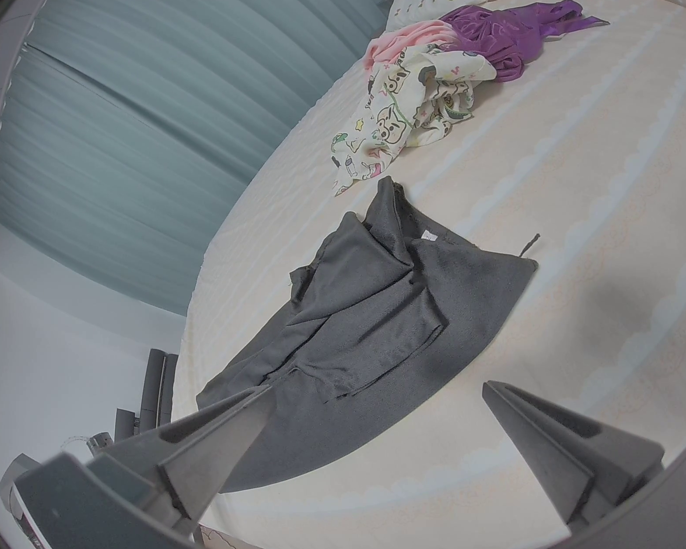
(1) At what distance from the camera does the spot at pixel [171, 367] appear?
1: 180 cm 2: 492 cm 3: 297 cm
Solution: 1
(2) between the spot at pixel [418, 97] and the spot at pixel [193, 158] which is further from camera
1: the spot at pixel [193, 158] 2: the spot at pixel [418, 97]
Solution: 1
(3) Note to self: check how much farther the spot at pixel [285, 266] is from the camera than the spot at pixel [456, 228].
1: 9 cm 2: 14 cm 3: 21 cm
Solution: 3
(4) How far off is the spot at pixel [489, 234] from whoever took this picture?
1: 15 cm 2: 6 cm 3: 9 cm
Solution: 1
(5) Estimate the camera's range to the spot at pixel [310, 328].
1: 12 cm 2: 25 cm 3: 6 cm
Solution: 2
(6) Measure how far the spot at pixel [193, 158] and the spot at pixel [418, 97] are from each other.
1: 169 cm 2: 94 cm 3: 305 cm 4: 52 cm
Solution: 1
